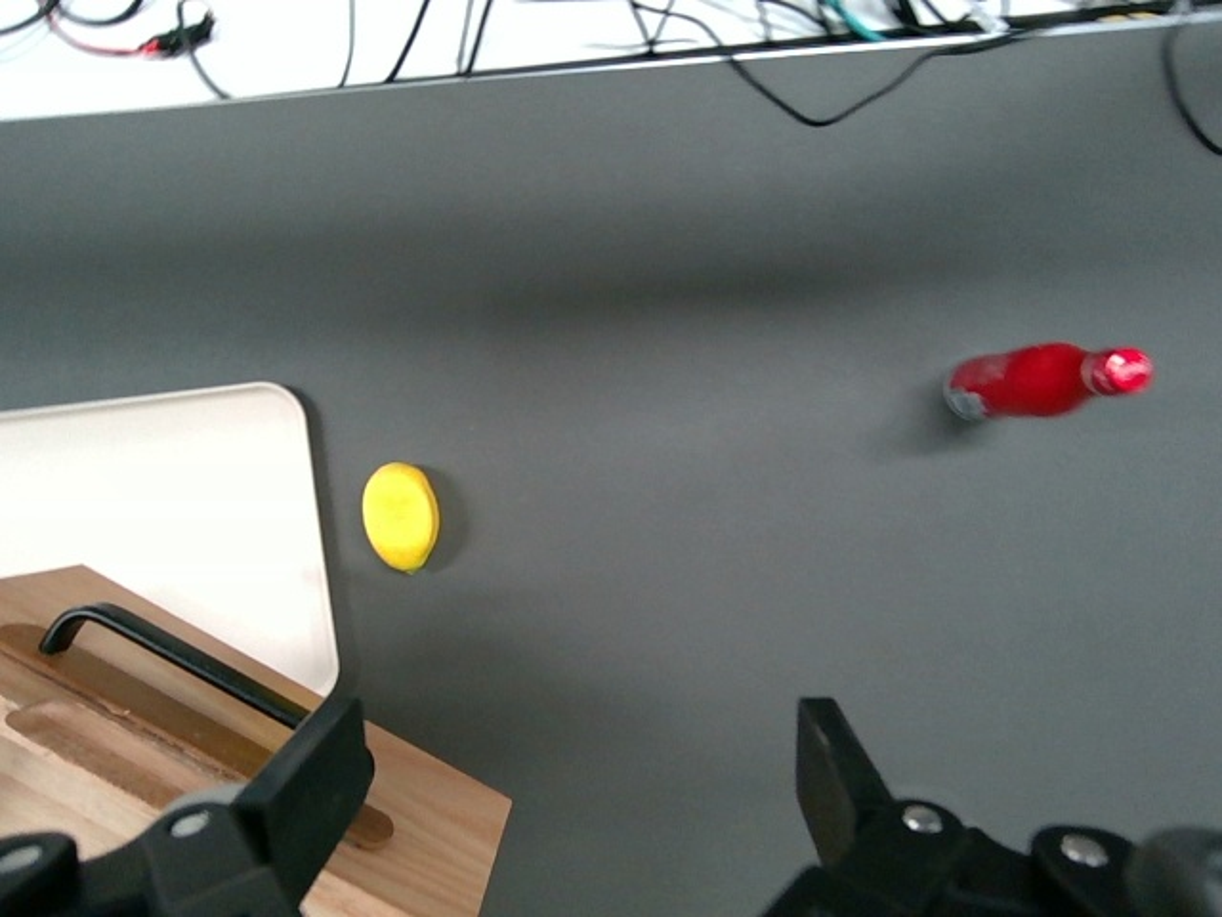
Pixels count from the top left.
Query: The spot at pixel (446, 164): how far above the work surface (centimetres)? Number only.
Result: 0.0
